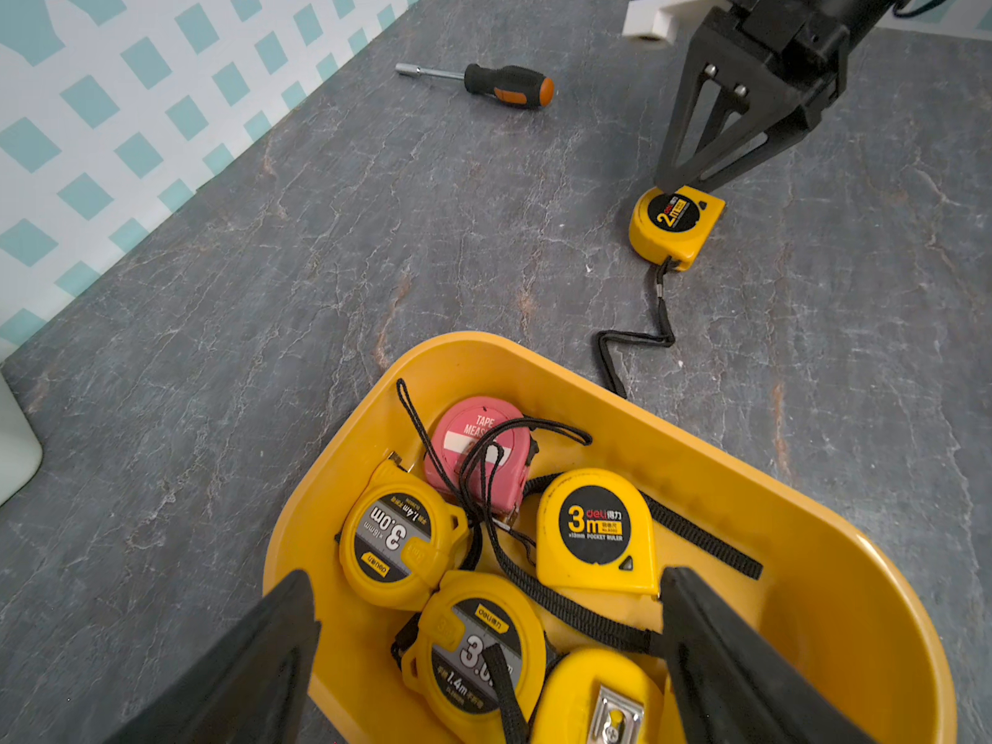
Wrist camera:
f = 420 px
How far ahead along the tool axis is the yellow plastic tape measure seen at (477, 615) from the TCP? Tell me briefly. Answer: 5.6 cm ahead.
What 3D move, in the hand's own frame, puts the fingertips on the shallow yellow storage box seen at (832, 606)? Tell me briefly. Answer: Looks like 14.5 cm right, 7.5 cm down and 4.8 cm forward.
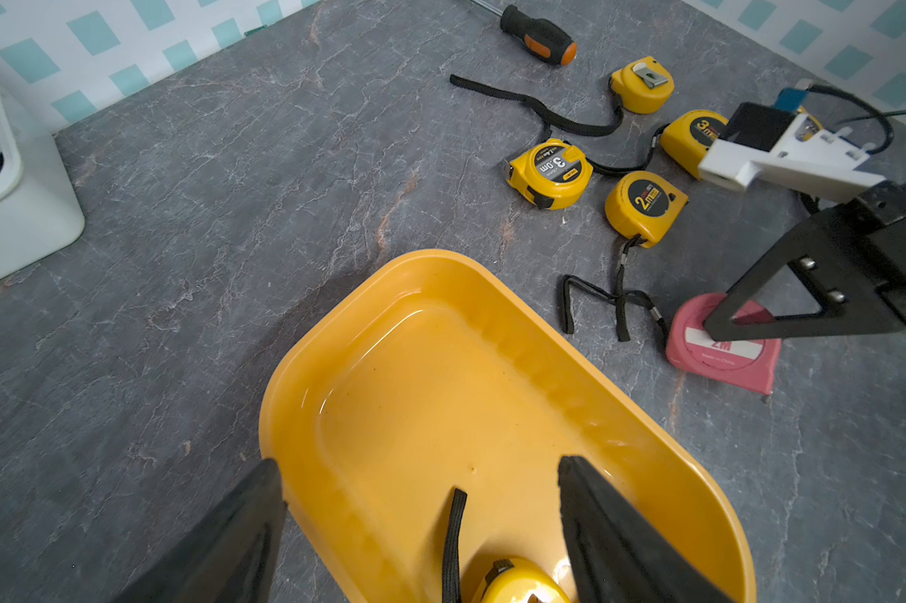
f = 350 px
How far ahead along the tool axis is the limp black strap seen at (578, 128) from the TCP? Tell me briefly. Answer: 32.1 cm ahead.
What 3D move, in the hand's own frame, puts the fingertips on the small yellow tape measure seen at (643, 207)? Tell me briefly. Answer: Looks like 19.3 cm right, 1.0 cm up and 22.7 cm forward.
